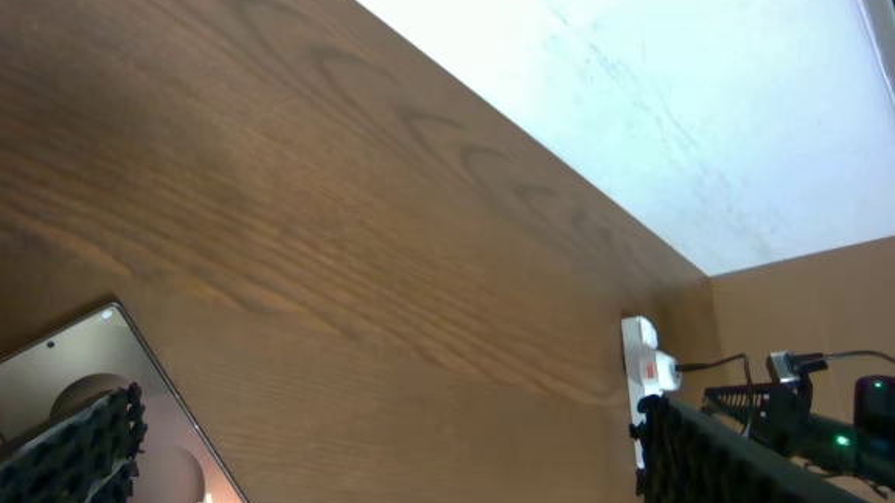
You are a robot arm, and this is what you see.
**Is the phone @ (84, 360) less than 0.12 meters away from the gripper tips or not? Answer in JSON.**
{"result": false}

